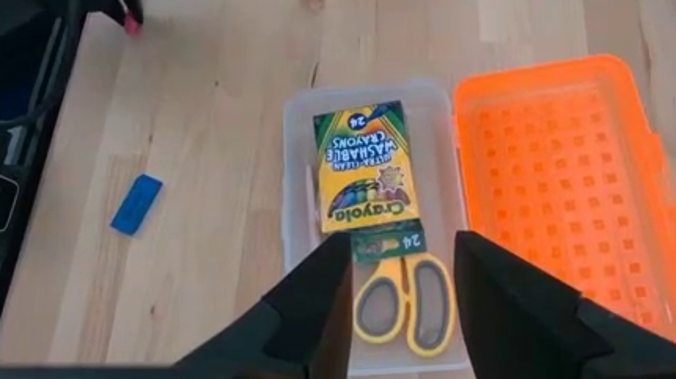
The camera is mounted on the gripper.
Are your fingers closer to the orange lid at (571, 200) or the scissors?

The scissors.

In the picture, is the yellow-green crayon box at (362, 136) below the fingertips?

Nope.

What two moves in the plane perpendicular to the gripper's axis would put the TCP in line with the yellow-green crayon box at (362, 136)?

Left by 5 mm, down by 59 mm.

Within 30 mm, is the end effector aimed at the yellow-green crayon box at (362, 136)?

Nope.

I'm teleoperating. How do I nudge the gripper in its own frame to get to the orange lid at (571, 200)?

Right by 154 mm, down by 105 mm, forward by 257 mm.

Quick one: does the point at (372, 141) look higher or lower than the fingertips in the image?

Higher.

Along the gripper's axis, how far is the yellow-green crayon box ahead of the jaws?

275 mm.

